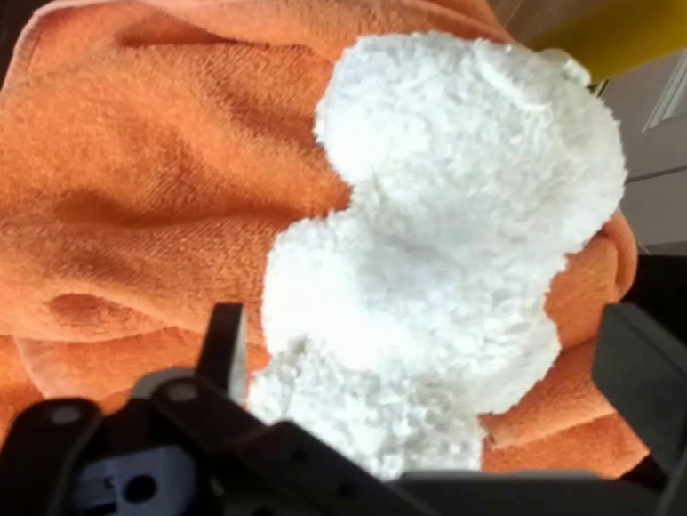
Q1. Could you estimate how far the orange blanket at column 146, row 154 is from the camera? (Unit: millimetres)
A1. 264 mm.

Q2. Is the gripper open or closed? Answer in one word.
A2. Open

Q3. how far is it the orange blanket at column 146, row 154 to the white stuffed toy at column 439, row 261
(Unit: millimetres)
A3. 139 mm

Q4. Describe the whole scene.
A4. A fluffy white object with a lumpy, rounded shape lies on a rumpled orange cloth. The dark jaws of a gripper reach in from the bottom of the view, one on each side. Something yellow and a pale grey surface can be seen in the upper right corner.

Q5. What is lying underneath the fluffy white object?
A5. The fluffy white object is lying on an orange towel-like cloth.

